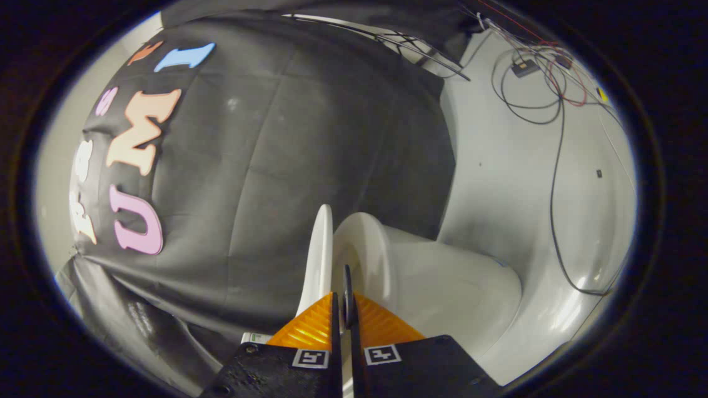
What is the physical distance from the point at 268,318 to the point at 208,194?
555mm

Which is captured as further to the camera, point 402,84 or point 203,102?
point 402,84

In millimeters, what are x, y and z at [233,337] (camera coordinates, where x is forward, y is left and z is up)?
(458, 438, -587)

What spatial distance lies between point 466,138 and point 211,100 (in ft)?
2.669

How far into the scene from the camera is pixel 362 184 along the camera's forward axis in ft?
1.873

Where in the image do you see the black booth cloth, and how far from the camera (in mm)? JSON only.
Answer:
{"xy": [288, 162], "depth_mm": 523}

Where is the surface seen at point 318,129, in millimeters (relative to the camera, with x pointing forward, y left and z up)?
(523, 96, 221)

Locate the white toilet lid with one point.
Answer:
[318,257]

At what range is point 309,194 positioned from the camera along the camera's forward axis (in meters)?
0.551

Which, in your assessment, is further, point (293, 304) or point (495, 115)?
point (293, 304)

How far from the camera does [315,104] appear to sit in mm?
507

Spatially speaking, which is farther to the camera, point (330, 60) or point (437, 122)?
point (437, 122)

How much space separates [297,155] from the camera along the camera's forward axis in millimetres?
524

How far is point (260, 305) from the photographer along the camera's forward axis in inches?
23.11

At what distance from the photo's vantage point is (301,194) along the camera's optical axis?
546mm

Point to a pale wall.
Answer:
(519, 181)

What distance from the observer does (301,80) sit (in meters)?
0.483

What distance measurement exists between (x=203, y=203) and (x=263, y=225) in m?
0.217

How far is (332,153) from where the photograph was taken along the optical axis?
54.2cm

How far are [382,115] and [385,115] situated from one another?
0.034ft

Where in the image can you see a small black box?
(524,69)
